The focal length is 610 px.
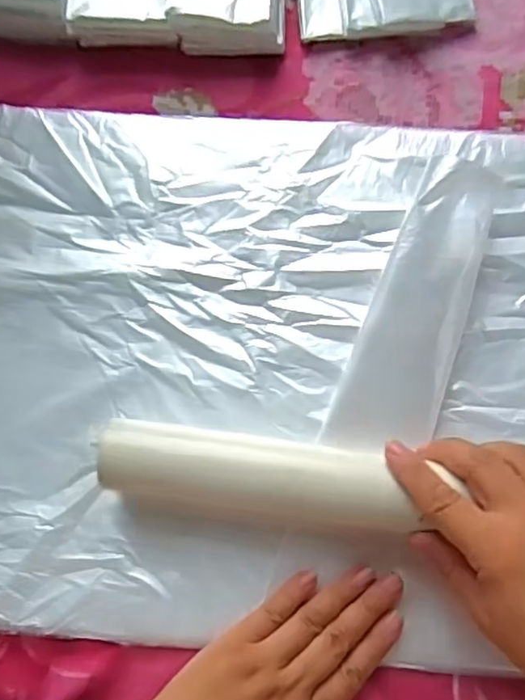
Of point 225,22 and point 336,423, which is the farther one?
point 225,22

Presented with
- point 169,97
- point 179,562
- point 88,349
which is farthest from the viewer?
point 169,97

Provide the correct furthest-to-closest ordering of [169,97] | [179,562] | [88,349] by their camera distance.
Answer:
1. [169,97]
2. [88,349]
3. [179,562]

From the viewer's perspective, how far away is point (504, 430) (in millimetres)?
336

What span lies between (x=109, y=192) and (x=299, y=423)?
184mm

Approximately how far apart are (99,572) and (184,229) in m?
0.206

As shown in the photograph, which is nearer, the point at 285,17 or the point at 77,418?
the point at 77,418

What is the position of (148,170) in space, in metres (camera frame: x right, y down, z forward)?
(-0.068, -0.107, 0.392)

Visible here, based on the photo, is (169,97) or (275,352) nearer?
(275,352)

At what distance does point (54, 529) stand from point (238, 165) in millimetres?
240

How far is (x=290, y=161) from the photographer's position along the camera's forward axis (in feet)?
1.269

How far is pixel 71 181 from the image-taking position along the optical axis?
396 millimetres

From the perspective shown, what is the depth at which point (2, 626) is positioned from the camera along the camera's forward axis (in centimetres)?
33.5

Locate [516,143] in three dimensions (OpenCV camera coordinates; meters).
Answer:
(0.152, -0.121, 0.374)

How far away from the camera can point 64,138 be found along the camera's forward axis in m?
0.403

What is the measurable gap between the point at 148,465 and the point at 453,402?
6.79 inches

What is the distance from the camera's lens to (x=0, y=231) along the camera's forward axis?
39.3 cm

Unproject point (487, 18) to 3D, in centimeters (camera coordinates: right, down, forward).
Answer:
(14.1, -20.5, 40.2)

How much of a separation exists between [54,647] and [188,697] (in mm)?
92

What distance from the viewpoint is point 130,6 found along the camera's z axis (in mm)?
399

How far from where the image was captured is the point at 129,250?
382 mm

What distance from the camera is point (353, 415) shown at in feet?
1.130

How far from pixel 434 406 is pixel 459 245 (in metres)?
0.089
